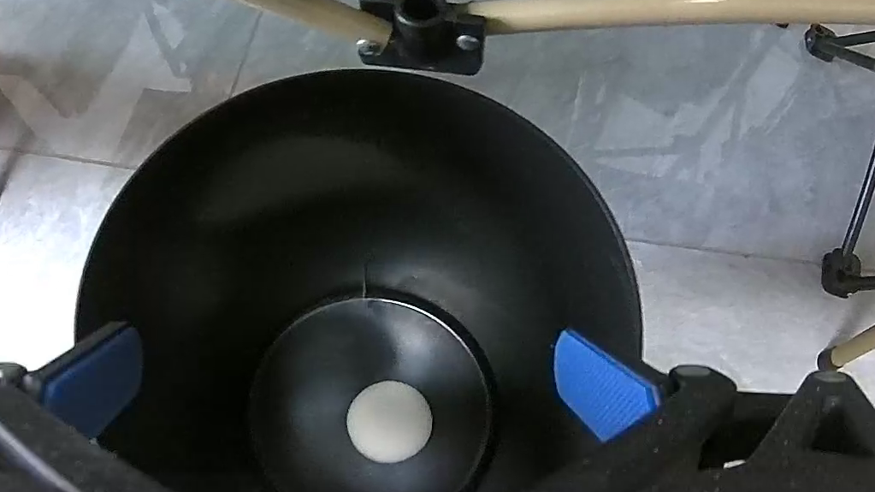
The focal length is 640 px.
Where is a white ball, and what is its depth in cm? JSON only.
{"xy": [388, 421], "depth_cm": 44.6}
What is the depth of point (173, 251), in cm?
29.6
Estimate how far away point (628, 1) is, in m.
0.209
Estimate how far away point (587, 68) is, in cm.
61.4
